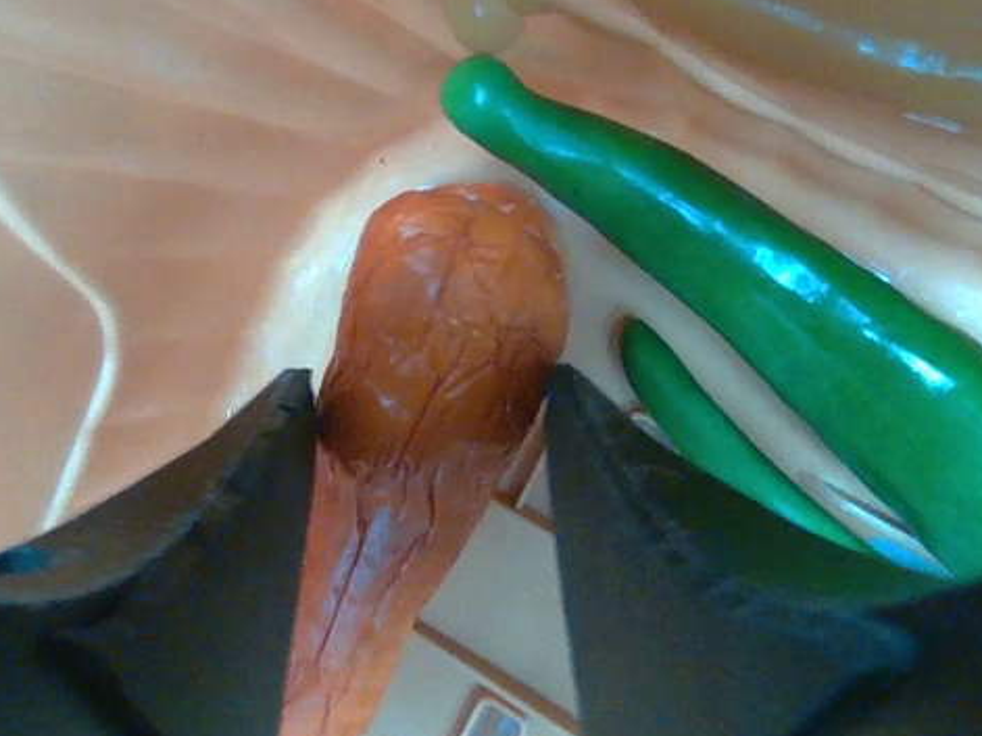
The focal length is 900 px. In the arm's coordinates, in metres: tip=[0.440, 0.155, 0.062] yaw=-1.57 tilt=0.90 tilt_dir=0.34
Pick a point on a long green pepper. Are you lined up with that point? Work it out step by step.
Long green pepper: at (807, 357)
Spot straight below the gripper: (433, 365)
Gap right in the image ~ 0.057 m
Gap up in the image ~ 0.002 m
Image right, in the arm's axes = (cos(yaw), sin(yaw)) = (cos(-1.57), sin(-1.57)) = (0.001, -1.000)
Image up, in the arm's axes = (-sin(yaw), cos(yaw)) = (1.000, 0.001)
Move = gap right * image right + gap up * image up = 0.057 * (0.001, -1.000) + 0.002 * (1.000, 0.001) = (0.002, -0.057) m
Target = tip + move = (0.440, 0.155) + (0.002, -0.057) = (0.442, 0.098) m
Distance to move = sqrt(0.002**2 + (-0.057)**2) = 0.057 m
Lined up (within 0.02 m)? 0.057 >= 0.02, so no
